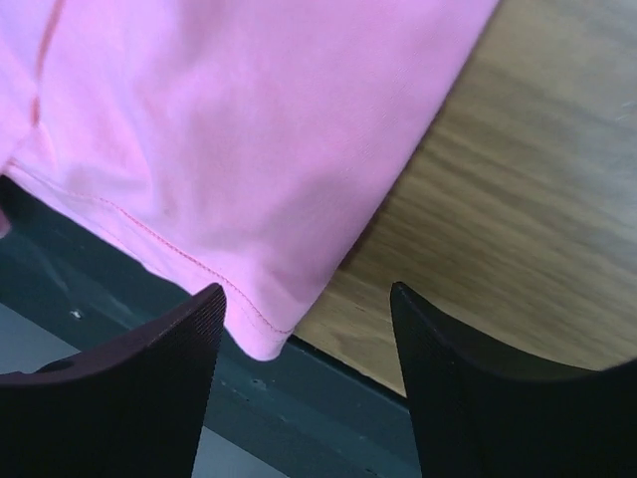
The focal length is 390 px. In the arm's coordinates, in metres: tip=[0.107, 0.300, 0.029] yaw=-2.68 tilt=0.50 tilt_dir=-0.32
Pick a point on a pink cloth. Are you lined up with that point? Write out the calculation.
Pink cloth: pixel (229, 139)
Where the gripper would land: (317, 274)
Offset right in the picture ≈ -0.035 m
Offset up in the picture ≈ 0.052 m
Picture right, in the arm's axes = (cos(yaw), sin(yaw)) = (cos(-2.68), sin(-2.68)) = (-0.895, -0.445)
Picture up, in the arm's axes = (-sin(yaw), cos(yaw)) = (0.445, -0.895)
Move = offset right × picture right + offset up × picture up = -0.035 × (-0.895, -0.445) + 0.052 × (0.445, -0.895) = (0.054, -0.031) m
New position = tip + move = (0.107, 0.300) + (0.054, -0.031) = (0.161, 0.269) m
Length of the move = √(0.054² + (-0.031)²) = 0.062 m
Lined up (within 0.02 m)? 0.062 ≥ 0.02, so no
